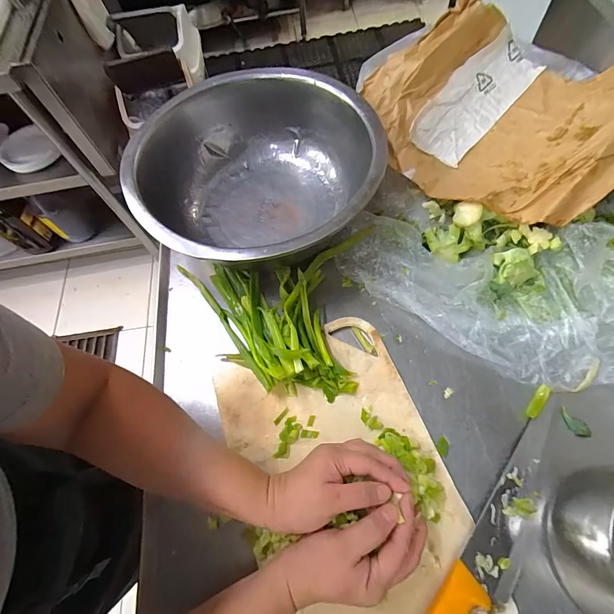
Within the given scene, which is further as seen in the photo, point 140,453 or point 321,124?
point 321,124

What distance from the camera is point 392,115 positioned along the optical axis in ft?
1.677

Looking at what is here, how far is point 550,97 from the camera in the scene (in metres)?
0.494

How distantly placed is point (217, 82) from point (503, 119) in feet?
1.442

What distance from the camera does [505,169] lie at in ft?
1.582

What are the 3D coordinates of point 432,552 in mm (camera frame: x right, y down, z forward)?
(131, 256, 360)

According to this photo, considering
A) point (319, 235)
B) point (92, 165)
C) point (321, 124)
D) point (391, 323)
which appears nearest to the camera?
point (319, 235)

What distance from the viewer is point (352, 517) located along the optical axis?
32.3 cm

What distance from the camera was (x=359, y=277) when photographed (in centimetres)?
51.0

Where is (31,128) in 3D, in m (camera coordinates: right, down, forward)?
(-0.845, -0.547, 1.061)

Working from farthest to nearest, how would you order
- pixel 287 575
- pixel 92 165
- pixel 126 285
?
pixel 126 285 > pixel 92 165 > pixel 287 575

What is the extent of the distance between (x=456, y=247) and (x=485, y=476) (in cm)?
28.3

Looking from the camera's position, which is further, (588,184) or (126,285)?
(126,285)

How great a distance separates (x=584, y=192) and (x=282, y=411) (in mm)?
447

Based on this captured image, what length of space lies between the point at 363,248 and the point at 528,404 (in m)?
0.293

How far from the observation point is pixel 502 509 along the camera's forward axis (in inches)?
14.54

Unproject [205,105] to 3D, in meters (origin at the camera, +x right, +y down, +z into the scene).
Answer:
(-0.162, -0.324, 0.553)

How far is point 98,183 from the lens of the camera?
1.078m

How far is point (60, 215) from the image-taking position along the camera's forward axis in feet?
4.134

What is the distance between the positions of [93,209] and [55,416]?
1173mm

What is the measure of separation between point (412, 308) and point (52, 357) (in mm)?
390

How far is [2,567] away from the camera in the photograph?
0.968ft

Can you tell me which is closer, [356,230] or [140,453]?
[140,453]
